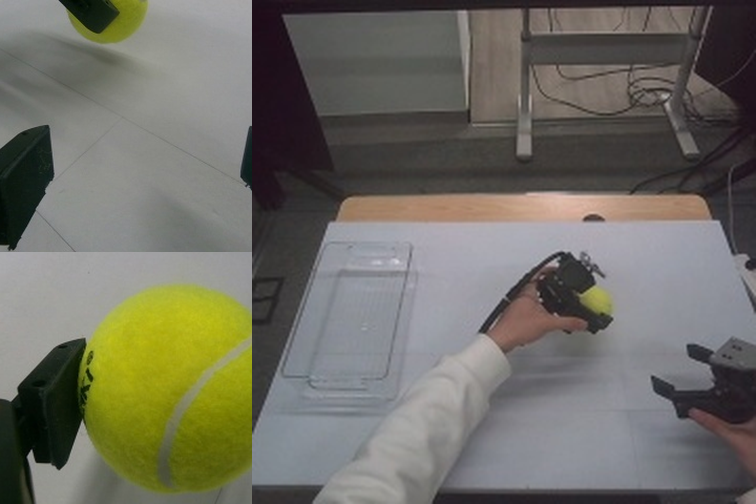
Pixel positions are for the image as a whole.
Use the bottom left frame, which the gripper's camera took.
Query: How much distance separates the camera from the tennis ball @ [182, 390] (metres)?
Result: Approximately 0.05 m.
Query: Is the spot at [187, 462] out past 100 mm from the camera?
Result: Nope.
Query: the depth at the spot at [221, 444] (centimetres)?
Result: Approximately 6 cm.
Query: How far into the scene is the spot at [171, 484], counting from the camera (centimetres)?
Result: Approximately 6 cm.
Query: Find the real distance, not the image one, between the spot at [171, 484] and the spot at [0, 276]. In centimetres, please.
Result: Approximately 18 cm.
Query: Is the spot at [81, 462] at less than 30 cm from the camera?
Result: Yep.
